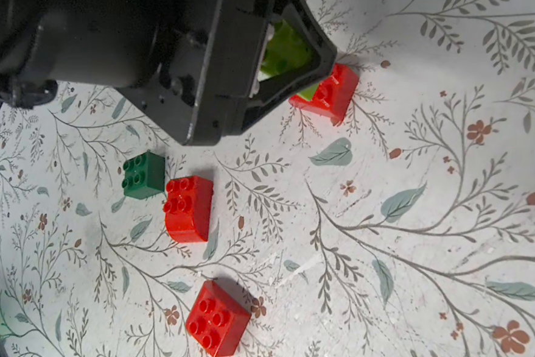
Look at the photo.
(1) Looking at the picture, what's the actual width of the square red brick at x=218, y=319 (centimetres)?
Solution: About 4.1 centimetres across.
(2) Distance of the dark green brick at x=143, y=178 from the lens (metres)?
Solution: 0.358 metres or so.
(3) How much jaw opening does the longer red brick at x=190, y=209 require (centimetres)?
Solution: About 3.7 centimetres across.
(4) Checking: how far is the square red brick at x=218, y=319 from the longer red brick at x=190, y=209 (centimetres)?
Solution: Close to 8.6 centimetres.
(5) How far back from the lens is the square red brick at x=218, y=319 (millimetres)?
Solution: 279 millimetres.
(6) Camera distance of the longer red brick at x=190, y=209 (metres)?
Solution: That's 0.320 metres.
